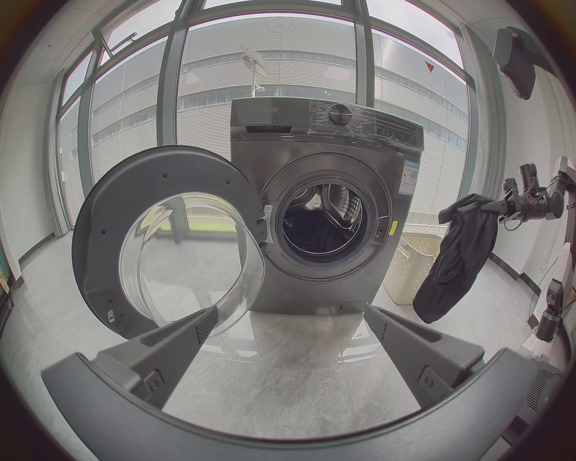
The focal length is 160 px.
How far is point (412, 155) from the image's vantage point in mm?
372

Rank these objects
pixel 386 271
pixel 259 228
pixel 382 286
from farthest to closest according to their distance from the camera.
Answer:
1. pixel 382 286
2. pixel 386 271
3. pixel 259 228

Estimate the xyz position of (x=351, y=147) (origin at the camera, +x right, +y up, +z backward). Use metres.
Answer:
(0.174, 0.225, -0.378)

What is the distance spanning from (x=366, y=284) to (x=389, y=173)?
1.448ft

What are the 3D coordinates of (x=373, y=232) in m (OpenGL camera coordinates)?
(0.295, -0.010, -0.496)

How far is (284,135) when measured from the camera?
14.60 inches

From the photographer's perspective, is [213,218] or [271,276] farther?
[271,276]

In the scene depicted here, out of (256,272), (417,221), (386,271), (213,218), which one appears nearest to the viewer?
(213,218)

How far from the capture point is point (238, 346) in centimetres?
52.7

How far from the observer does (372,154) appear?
1.254 feet

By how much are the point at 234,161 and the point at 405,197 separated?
1.785ft

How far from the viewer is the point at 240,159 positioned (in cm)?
40.2

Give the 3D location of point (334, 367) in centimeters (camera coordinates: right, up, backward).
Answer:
(17.8, -52.6, -45.8)

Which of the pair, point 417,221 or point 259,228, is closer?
point 259,228

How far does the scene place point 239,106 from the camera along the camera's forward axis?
1.106 feet

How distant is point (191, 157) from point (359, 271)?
62.4 centimetres

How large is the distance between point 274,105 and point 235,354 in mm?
845

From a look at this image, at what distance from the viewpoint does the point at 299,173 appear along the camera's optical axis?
0.422 m

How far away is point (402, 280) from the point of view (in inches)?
26.83

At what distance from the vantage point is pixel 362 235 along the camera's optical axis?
512mm

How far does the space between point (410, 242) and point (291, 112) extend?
37.17 inches

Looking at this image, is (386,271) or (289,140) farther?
(386,271)

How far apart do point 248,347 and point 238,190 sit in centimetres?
59.7
